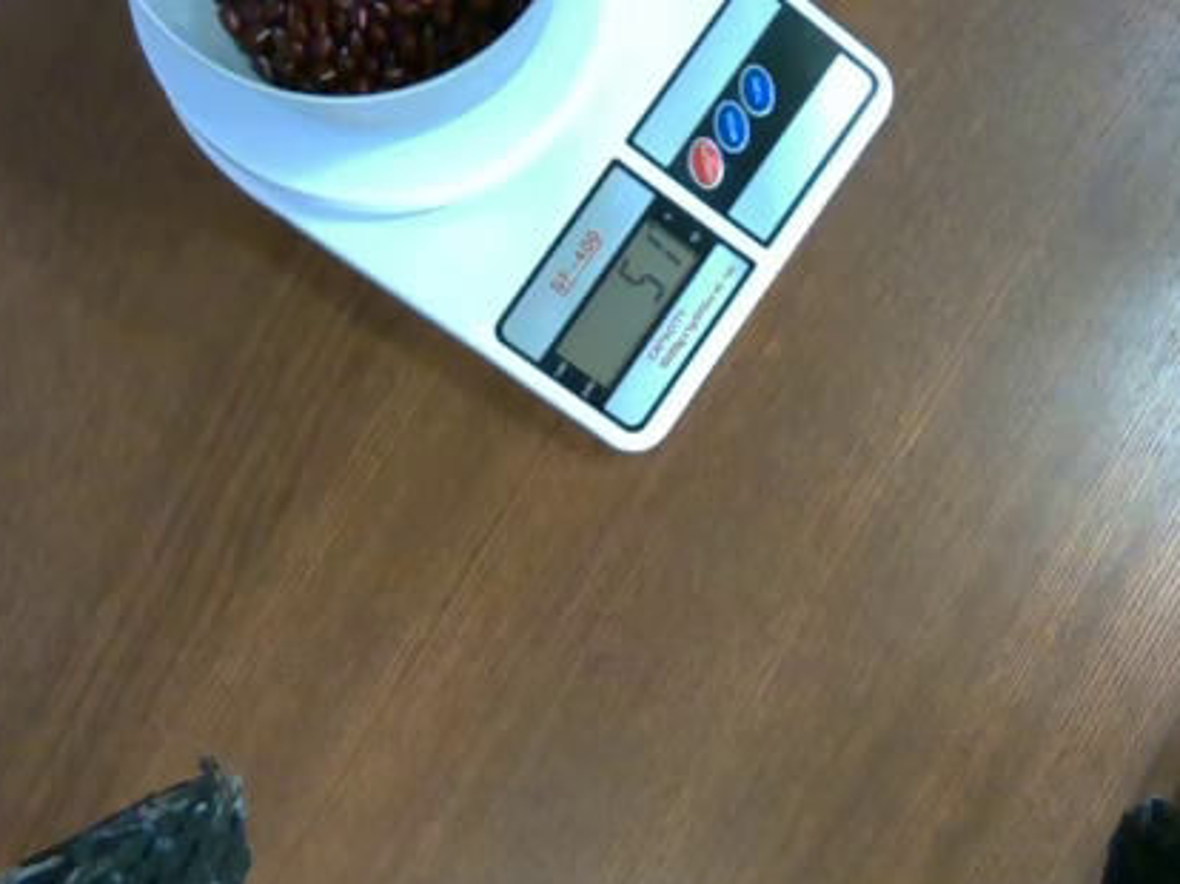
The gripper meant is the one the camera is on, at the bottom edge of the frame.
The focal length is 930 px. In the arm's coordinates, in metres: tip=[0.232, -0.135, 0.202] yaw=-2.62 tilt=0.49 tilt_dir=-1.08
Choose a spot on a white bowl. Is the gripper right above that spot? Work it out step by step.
White bowl: pixel (434, 101)
Where the gripper would land: (676, 641)
Error right in the image: about -0.064 m
Error up in the image: about 0.145 m
Image right, in the arm's axes = (cos(yaw), sin(yaw)) = (cos(-2.62), sin(-2.62)) = (-0.867, -0.498)
Image up, in the arm's axes = (-sin(yaw), cos(yaw)) = (0.498, -0.867)
Move = error right * image right + error up * image up = -0.064 * (-0.867, -0.498) + 0.145 * (0.498, -0.867) = (0.128, -0.094) m
New position = tip + move = (0.232, -0.135) + (0.128, -0.094) = (0.360, -0.229) m
Length of the move = sqrt(0.128^2 + (-0.094)^2) = 0.159 m
Lined up (within 0.02 m)? 0.159 >= 0.02, so no
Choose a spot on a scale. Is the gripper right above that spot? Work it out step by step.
Scale: pixel (580, 223)
Where the gripper would land: (676, 641)
Error right in the image: about -0.032 m
Error up in the image: about 0.131 m
Image right, in the arm's axes = (cos(yaw), sin(yaw)) = (cos(-2.62), sin(-2.62)) = (-0.867, -0.498)
Image up, in the arm's axes = (-sin(yaw), cos(yaw)) = (0.498, -0.867)
Move = error right * image right + error up * image up = -0.032 * (-0.867, -0.498) + 0.131 * (0.498, -0.867) = (0.093, -0.098) m
New position = tip + move = (0.232, -0.135) + (0.093, -0.098) = (0.325, -0.233) m
Length of the move = sqrt(0.093^2 + (-0.098)^2) = 0.135 m
Lined up (within 0.02 m)? 0.135 >= 0.02, so no
